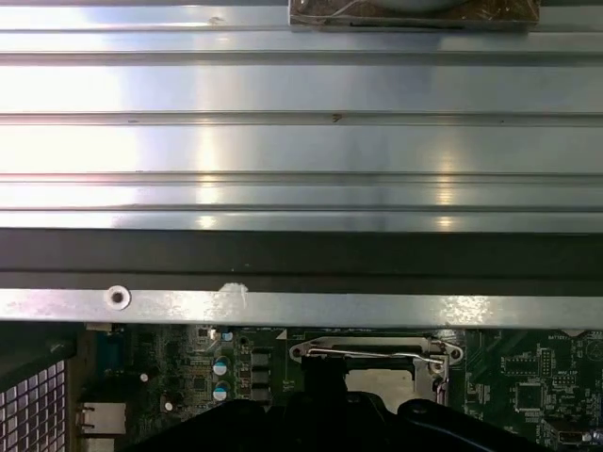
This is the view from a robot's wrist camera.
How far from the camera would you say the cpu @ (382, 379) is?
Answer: The depth is 21.7 cm.
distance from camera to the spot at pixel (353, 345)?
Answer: It's about 22.3 cm away.
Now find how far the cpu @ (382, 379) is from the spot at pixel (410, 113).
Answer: It's about 17.2 cm.
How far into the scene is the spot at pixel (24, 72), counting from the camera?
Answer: The depth is 24.6 cm.
